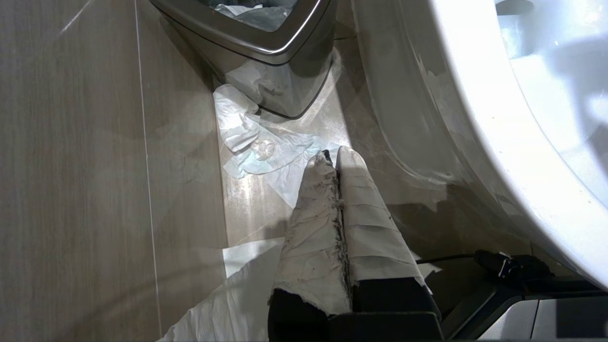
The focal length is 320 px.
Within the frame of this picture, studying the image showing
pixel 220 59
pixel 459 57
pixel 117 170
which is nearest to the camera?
pixel 459 57

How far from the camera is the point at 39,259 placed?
0.741 ft

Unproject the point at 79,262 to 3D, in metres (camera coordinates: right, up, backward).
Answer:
(-0.190, -0.077, -0.264)

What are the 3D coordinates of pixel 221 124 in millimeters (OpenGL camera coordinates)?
(-169, 95, -650)

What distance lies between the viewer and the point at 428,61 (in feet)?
0.901

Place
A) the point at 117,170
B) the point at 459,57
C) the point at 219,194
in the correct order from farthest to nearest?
1. the point at 219,194
2. the point at 117,170
3. the point at 459,57

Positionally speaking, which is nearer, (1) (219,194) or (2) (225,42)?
(2) (225,42)

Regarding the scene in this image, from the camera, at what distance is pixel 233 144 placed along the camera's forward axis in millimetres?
627

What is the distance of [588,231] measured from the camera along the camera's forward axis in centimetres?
22.6

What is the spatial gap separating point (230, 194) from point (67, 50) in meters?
0.410

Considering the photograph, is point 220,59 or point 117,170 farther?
point 220,59

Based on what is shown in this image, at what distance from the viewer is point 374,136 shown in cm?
66.9

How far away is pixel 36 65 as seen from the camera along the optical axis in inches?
9.64

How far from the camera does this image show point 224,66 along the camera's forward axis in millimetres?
508

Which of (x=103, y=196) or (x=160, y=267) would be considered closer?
(x=103, y=196)

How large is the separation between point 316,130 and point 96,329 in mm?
505

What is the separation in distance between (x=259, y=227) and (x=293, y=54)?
366mm

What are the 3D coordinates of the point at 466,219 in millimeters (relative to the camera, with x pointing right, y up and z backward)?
(312, -93, -598)

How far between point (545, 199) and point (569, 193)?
0.060ft

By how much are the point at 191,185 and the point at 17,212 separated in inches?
11.73

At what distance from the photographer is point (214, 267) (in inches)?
22.03

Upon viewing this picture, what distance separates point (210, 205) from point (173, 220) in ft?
0.493

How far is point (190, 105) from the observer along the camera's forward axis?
54.7cm
